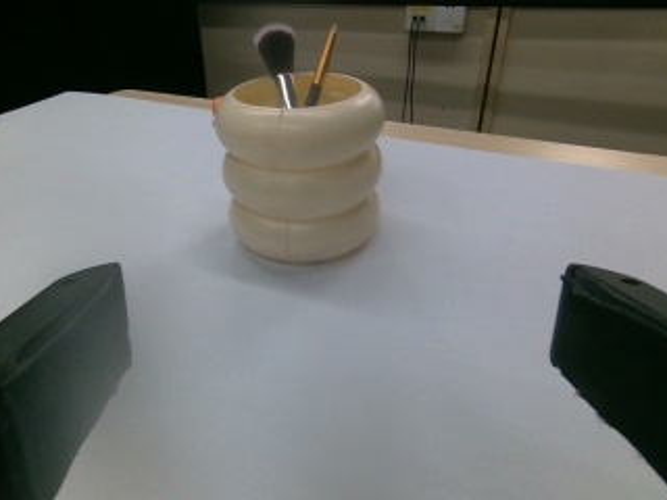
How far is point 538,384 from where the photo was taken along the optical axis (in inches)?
8.37

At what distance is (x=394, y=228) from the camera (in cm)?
32.5

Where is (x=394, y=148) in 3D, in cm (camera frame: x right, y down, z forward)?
(5.8, -9.8, 44.2)

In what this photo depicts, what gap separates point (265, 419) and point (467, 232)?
0.19 m

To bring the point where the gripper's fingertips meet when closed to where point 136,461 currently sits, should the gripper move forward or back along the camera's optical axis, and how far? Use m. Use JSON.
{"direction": "forward", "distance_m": 0.067}

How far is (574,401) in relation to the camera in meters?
0.20

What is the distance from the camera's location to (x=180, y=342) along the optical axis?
0.769 ft

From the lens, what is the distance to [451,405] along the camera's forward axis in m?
0.20

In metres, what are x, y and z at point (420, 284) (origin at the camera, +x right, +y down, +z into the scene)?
(0.051, 0.020, 0.274)

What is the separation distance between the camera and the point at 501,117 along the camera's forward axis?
4.864 feet

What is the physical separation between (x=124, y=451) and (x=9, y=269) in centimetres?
18.2

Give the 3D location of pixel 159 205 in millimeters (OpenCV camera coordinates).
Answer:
(-142, -37, 359)

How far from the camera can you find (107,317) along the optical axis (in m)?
0.08

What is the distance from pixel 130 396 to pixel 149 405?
0.45 inches

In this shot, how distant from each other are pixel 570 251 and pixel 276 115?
204 mm

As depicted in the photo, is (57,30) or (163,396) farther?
(57,30)

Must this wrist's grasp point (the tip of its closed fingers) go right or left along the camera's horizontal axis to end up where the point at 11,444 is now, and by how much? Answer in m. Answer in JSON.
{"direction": "left", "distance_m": 0.042}

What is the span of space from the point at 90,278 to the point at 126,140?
46.0cm

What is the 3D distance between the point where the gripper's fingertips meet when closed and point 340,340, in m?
0.13

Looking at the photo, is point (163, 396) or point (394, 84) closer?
point (163, 396)

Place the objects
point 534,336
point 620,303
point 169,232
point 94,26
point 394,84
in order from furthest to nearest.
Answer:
point 394,84, point 94,26, point 169,232, point 534,336, point 620,303

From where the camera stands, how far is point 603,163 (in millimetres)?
451

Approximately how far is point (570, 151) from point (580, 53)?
1.05m

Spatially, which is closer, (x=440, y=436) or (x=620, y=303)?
(x=620, y=303)

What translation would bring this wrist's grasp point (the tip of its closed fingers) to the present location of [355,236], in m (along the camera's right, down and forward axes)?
(0.013, -0.015, 0.174)

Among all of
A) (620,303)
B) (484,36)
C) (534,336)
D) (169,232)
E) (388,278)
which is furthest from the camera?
(484,36)

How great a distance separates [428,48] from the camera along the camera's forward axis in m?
1.43
